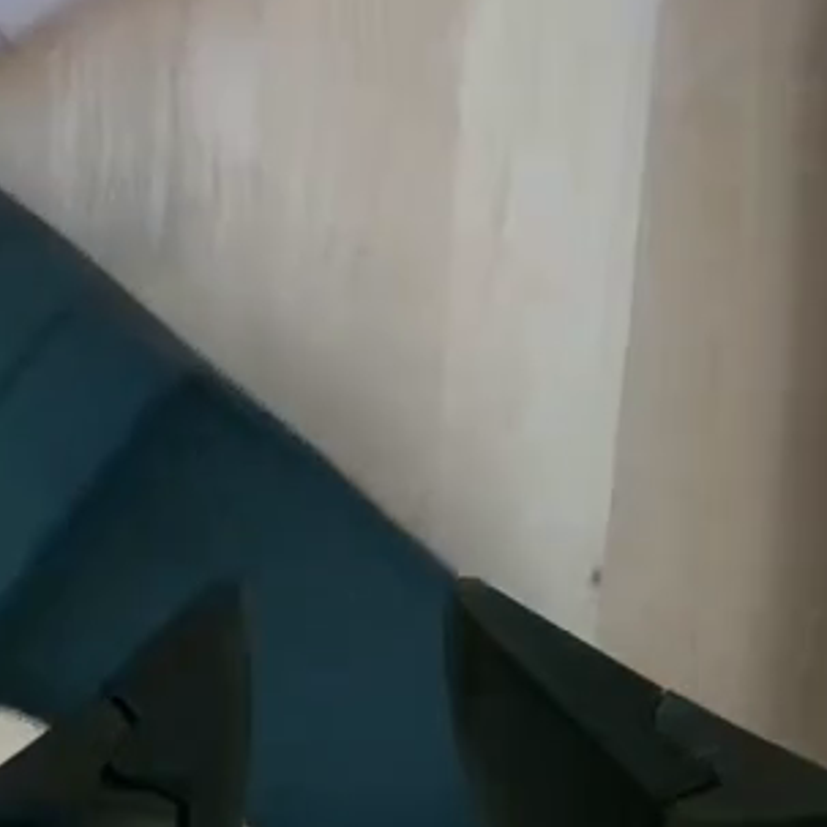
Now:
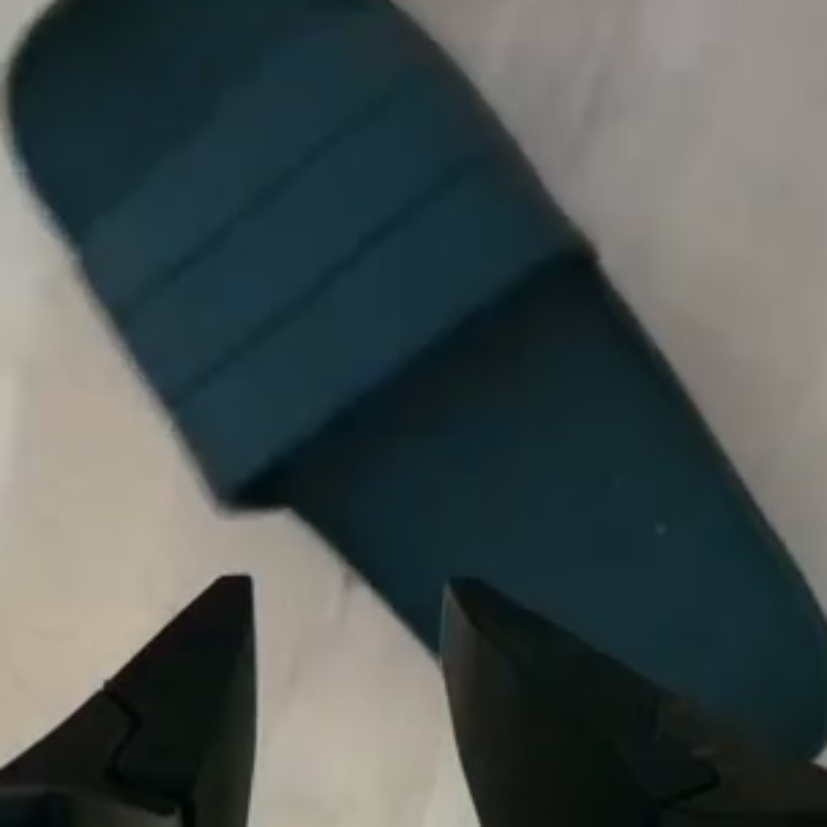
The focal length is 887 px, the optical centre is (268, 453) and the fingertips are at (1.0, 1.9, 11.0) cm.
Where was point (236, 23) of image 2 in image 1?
out of view
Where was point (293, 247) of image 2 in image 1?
out of view
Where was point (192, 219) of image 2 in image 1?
out of view
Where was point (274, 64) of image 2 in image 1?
out of view
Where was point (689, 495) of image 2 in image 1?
[361, 559]
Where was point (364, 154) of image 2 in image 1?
out of view
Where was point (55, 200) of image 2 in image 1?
out of view
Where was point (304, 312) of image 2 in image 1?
out of view
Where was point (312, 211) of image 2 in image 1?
out of view
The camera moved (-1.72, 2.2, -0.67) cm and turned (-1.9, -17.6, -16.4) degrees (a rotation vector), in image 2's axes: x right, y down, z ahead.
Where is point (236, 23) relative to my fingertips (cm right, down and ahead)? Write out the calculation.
Match in image 1: out of view, so can't triangulate
Depth by eye ~ 19.2 cm
Right of the camera = (x - centre x) * depth / focal length = (236 - 268) * 19.2 / 887 = -0.7 cm
Down from the camera = (y - centre y) * depth / focal length = (23 - 453) * 19.2 / 887 = -9.3 cm
Offset = (right, down, depth) - fingertips = (-0.7, -9.3, 19.2) - (1.0, 1.9, 11.0) = (-1.7, -11.2, 8.2) cm
Would closing now pinch that exact spot? no
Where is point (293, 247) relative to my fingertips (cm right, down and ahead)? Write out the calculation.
Match in image 1: out of view, so can't triangulate
Depth by eye ~ 16.8 cm
Right of the camera = (x - centre x) * depth / focal length = (293 - 268) * 16.8 / 887 = 0.5 cm
Down from the camera = (y - centre y) * depth / focal length = (247 - 453) * 16.8 / 887 = -3.9 cm
Offset = (right, down, depth) - fingertips = (0.5, -3.9, 16.8) - (1.0, 1.9, 11.0) = (-0.5, -5.8, 5.8) cm
Would closing now pinch that exact spot? no
